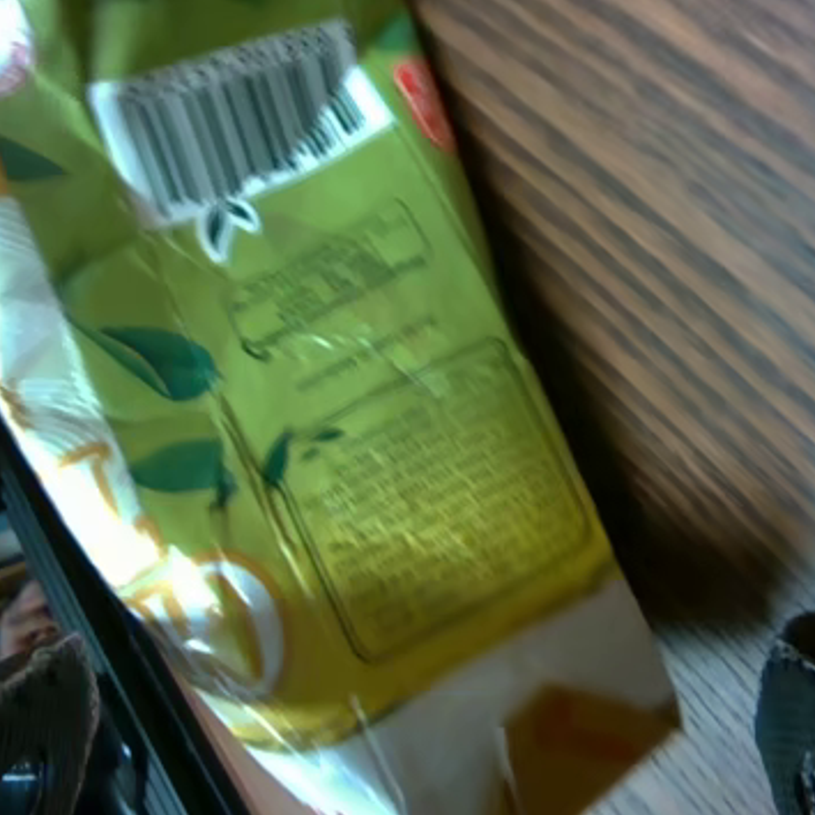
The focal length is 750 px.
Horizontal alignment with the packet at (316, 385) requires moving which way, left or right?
For the packet at (316, 385), it's left.
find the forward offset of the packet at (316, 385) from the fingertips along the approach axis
The packet at (316, 385) is 1.2 cm ahead.
